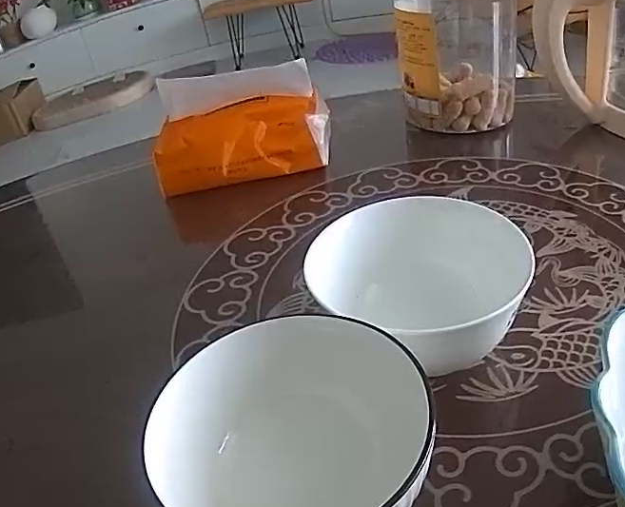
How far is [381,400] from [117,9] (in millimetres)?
2881

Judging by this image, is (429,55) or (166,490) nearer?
(166,490)

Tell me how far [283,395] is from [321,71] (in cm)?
224.0

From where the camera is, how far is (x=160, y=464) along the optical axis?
209mm

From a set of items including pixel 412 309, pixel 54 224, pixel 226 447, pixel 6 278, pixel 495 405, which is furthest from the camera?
pixel 54 224

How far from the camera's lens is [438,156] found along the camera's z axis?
49.3cm

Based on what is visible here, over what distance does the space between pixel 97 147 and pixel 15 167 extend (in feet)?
1.433

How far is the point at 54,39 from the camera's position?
259.5 centimetres

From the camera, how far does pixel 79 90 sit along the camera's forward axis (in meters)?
2.681

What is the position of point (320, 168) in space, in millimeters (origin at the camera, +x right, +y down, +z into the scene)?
(6, -73, 502)

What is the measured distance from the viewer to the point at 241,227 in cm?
44.5

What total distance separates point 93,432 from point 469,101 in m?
0.402

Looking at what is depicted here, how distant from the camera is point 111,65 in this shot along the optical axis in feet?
8.870

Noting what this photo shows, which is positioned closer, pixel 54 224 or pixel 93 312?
pixel 93 312

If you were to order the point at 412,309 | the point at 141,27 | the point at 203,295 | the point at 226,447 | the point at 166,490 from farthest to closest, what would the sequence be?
the point at 141,27, the point at 203,295, the point at 412,309, the point at 226,447, the point at 166,490

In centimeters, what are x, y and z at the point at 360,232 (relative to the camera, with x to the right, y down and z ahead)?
(2.6, -1.2, 32.3)

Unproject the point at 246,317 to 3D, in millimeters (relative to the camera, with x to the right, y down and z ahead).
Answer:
(-40, 38, 357)

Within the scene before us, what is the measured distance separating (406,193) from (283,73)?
14.4cm

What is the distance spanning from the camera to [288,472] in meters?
0.230

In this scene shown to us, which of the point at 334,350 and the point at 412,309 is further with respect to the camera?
the point at 412,309

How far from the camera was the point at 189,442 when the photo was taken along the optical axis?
8.98 inches

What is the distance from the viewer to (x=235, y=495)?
8.78 inches

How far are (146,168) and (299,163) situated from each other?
0.177 meters
